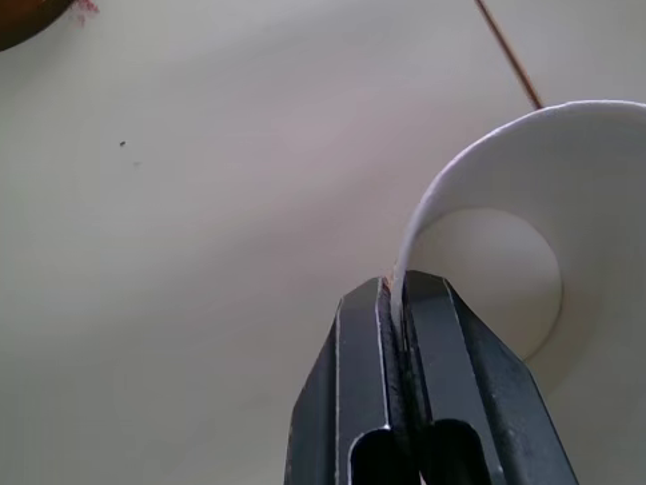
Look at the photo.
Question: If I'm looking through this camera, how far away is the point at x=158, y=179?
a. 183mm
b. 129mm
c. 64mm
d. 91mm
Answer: a. 183mm

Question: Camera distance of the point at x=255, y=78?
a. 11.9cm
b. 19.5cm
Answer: b. 19.5cm

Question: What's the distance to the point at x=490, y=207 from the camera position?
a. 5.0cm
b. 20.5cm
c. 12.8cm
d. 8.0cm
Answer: c. 12.8cm

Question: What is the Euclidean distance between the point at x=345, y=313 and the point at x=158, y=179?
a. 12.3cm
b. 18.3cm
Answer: a. 12.3cm

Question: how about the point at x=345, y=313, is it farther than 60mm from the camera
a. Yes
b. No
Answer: a. Yes

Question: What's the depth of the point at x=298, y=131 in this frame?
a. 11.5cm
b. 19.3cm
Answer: b. 19.3cm

